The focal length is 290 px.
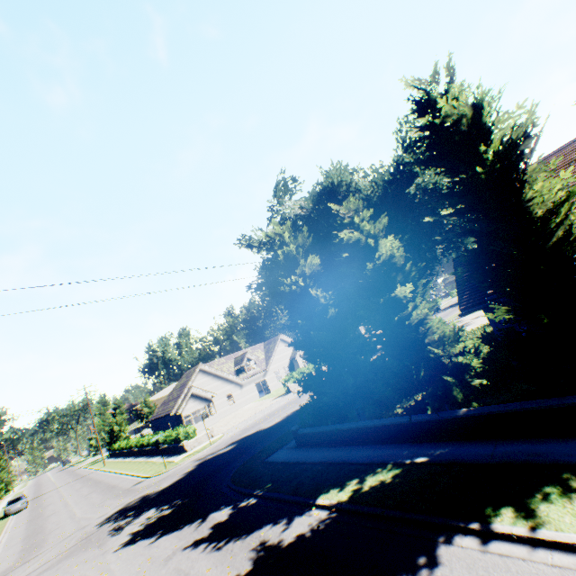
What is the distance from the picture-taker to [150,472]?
23.4 metres

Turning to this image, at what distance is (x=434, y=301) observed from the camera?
425 inches

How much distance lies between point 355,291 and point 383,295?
1072mm

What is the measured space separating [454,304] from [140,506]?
5838cm

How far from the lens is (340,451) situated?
1149 cm

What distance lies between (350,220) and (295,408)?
58.9 ft

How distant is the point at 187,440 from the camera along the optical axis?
25406 millimetres

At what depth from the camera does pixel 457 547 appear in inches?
210

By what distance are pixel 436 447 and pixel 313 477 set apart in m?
4.36

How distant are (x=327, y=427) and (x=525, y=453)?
7361 millimetres

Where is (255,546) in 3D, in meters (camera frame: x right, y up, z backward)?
(-0.91, -7.17, -7.98)

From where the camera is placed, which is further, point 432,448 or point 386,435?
point 386,435

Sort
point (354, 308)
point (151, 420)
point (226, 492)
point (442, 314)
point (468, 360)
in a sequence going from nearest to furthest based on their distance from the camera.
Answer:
point (468, 360) < point (226, 492) < point (354, 308) < point (151, 420) < point (442, 314)

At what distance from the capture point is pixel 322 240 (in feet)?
56.2

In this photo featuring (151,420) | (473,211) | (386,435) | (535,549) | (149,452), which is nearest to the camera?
(535,549)

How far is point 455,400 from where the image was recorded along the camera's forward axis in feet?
31.5

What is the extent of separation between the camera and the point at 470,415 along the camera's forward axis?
27.6ft

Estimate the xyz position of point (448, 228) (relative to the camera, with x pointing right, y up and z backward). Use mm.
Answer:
(9474, 3530, -16984)

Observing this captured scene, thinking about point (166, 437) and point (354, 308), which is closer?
point (354, 308)

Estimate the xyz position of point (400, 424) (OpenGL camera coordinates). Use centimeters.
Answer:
(395, -477, -1008)

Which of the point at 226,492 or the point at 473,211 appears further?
the point at 226,492

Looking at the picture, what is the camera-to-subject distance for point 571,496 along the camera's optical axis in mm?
5238

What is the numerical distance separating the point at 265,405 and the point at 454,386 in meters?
27.4
